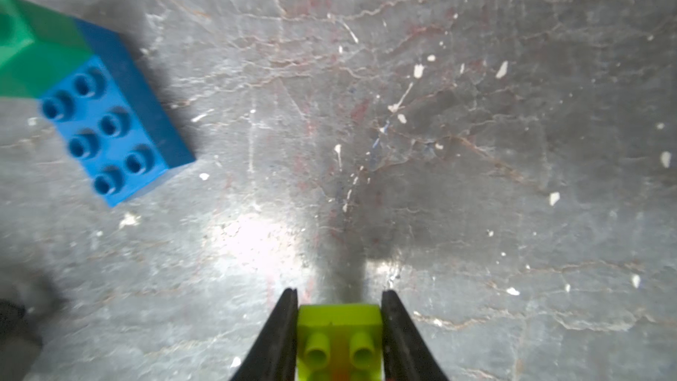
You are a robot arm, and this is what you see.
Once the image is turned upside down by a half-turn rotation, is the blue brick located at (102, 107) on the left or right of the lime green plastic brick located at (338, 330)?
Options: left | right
right

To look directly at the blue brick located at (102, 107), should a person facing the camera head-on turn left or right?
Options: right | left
right

